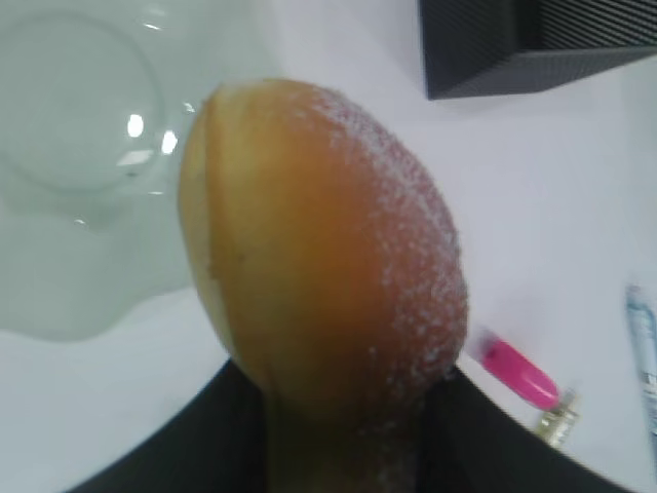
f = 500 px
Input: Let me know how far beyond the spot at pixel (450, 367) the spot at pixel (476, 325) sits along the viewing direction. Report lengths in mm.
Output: 215 mm
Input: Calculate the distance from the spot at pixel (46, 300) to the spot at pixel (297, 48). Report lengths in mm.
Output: 192 mm
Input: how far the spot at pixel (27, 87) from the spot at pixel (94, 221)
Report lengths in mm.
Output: 75 mm
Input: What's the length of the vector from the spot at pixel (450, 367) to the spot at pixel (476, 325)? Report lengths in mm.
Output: 228 mm
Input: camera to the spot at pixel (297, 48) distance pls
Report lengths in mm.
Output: 280 mm
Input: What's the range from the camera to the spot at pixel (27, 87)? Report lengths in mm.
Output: 260 mm
